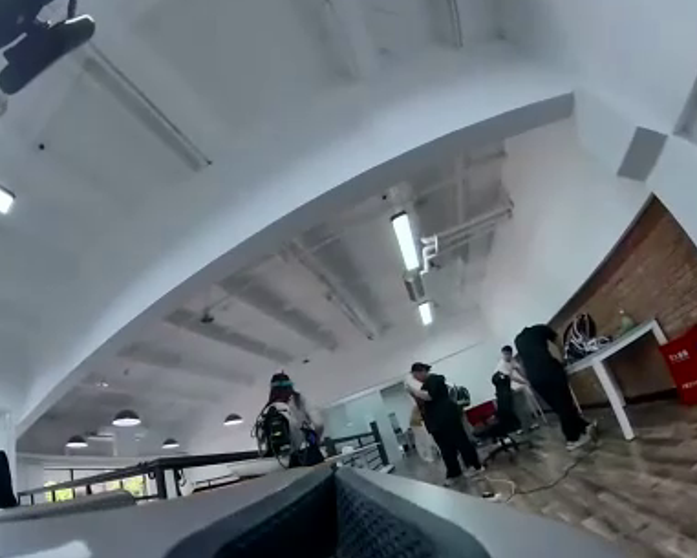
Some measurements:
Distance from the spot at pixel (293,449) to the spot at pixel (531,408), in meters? 6.58
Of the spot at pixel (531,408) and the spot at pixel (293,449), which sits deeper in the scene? spot at pixel (531,408)
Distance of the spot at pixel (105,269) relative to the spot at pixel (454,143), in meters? 4.78
